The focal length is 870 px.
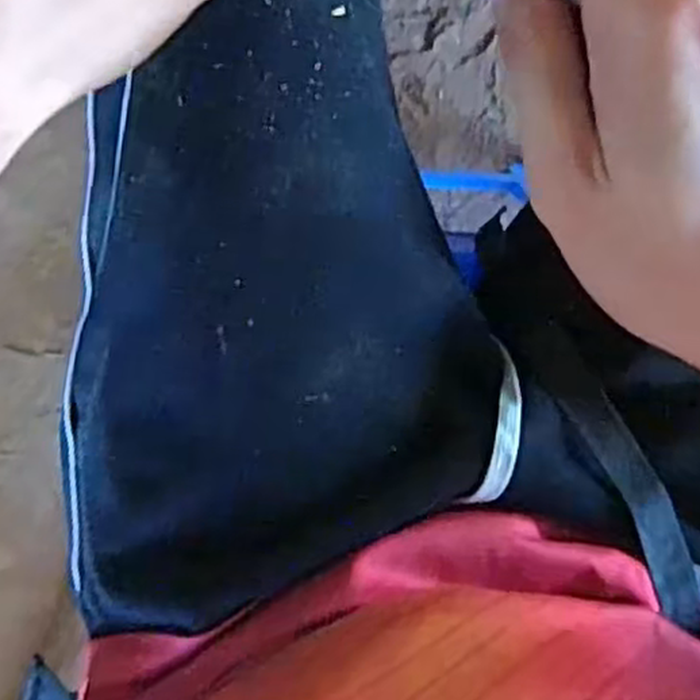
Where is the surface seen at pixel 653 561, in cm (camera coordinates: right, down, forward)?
(14.4, 9.6, 42.2)

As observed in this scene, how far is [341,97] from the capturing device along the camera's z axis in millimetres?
398

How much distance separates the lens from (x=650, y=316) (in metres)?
0.203

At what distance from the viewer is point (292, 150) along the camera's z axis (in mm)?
397

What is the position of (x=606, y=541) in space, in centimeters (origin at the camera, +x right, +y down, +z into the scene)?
(12.4, 8.8, 42.9)

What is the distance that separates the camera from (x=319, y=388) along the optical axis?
1.372 feet

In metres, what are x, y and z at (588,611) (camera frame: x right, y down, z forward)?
(0.103, 0.107, 0.388)

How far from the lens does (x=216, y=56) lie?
0.379 m

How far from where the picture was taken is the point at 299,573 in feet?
1.376

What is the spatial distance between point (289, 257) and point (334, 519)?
0.396 ft

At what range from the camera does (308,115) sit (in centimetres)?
39.5

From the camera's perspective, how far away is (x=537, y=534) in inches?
16.90

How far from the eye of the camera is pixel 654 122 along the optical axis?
6.91 inches
